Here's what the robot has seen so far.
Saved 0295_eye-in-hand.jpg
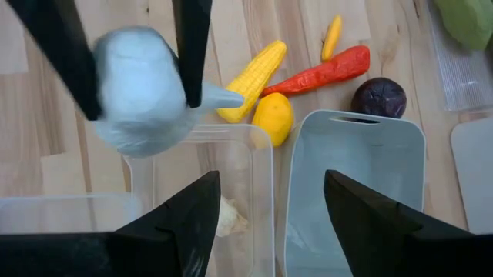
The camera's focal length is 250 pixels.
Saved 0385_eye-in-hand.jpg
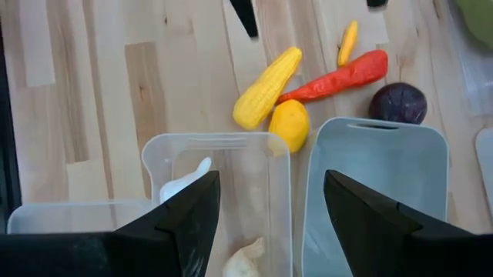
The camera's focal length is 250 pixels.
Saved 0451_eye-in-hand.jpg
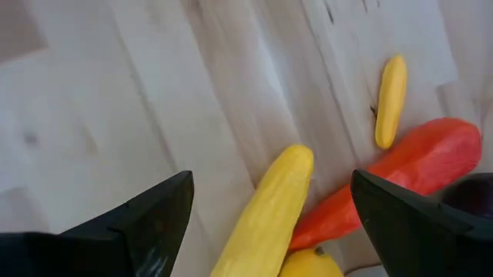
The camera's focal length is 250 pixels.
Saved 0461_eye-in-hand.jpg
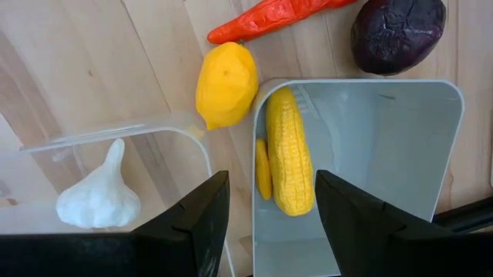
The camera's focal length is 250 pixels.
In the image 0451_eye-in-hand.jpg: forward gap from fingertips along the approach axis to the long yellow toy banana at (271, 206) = 3.1 cm
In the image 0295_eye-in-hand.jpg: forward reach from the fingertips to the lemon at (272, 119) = 17.4 cm
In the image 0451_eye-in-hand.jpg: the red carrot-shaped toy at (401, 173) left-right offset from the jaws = 8.8 cm to the right
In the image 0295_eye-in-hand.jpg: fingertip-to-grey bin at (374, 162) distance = 27.0 cm
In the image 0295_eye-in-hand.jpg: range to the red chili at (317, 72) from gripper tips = 23.5 cm
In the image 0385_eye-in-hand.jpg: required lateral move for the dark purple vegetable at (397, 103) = Right
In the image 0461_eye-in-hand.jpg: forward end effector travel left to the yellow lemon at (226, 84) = 8.4 cm
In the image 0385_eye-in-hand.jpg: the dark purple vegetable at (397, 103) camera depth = 28.5 cm
